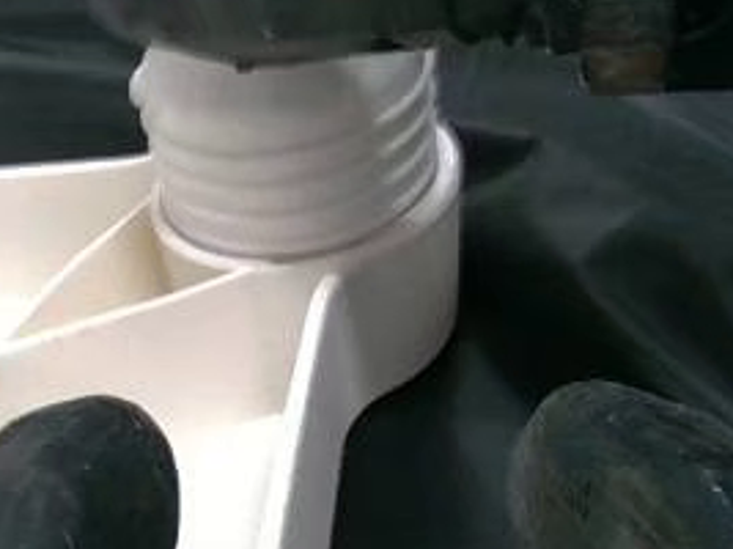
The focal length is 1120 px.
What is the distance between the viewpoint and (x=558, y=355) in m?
0.199

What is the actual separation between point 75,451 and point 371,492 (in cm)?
10.7

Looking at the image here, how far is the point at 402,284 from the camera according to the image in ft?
0.604

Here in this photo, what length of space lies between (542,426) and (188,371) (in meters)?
0.086

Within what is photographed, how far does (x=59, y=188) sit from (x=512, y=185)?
0.296ft

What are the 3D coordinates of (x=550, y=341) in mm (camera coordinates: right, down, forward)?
(32, 12, 202)

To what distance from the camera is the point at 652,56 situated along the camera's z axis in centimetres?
12.2

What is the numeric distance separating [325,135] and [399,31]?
0.139 ft

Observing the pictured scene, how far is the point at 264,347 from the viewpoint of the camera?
0.584 ft

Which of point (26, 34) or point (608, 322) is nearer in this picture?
point (608, 322)

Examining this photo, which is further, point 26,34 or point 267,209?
point 26,34

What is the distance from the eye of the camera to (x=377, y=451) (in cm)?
19.2

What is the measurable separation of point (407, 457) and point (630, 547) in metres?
0.113

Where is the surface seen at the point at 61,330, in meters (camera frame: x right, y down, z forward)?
(-0.053, 0.009, 0.188)

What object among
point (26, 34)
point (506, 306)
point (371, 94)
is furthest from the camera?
point (26, 34)

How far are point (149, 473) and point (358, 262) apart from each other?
0.288 ft

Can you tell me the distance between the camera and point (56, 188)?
201 mm

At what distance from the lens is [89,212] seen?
0.663 ft

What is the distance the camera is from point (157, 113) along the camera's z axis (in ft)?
0.561

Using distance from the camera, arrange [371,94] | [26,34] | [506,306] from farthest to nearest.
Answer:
[26,34] > [506,306] > [371,94]

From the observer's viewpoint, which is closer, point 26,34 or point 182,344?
point 182,344

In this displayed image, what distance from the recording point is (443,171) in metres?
0.189

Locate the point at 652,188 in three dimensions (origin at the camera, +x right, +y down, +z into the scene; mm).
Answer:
(55, -16, 224)
